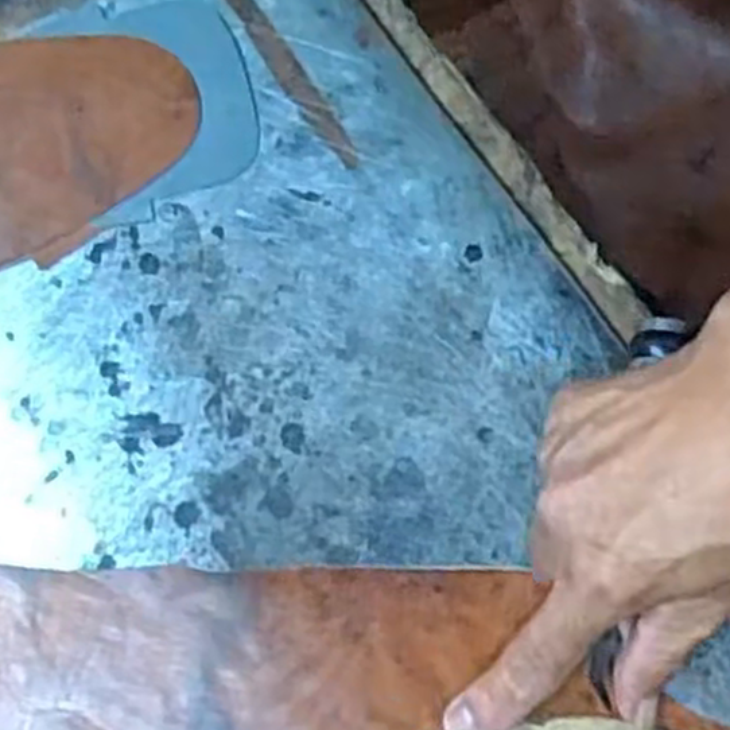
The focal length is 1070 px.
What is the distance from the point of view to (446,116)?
471mm

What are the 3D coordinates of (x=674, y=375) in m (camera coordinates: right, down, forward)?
(0.102, 0.003, 0.364)

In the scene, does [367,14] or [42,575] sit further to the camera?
[367,14]

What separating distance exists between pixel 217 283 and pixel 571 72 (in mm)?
1150

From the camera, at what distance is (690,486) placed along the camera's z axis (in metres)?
0.348

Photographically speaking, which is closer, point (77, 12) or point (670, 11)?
point (77, 12)

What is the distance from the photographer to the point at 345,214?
45.8 cm

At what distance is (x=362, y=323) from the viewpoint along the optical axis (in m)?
0.446

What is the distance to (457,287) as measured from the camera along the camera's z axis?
0.451 m

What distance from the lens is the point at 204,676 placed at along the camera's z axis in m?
0.405

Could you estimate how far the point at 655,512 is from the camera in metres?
0.350

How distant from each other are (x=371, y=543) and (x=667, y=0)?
47.40 inches

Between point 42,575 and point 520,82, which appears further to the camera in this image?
point 520,82

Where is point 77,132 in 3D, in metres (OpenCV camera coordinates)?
(-0.127, -0.102, 0.458)

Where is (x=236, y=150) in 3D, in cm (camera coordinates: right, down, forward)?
(-5.6, -9.4, 46.1)

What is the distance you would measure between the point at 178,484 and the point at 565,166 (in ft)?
3.784

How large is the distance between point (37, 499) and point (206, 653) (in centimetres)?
9.0

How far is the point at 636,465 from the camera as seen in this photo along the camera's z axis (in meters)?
0.354

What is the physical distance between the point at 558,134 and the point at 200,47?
108.8 cm

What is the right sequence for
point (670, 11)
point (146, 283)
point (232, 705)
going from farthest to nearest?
point (670, 11)
point (146, 283)
point (232, 705)

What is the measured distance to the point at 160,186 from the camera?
45.7 cm

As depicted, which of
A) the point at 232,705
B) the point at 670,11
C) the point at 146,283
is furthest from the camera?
the point at 670,11
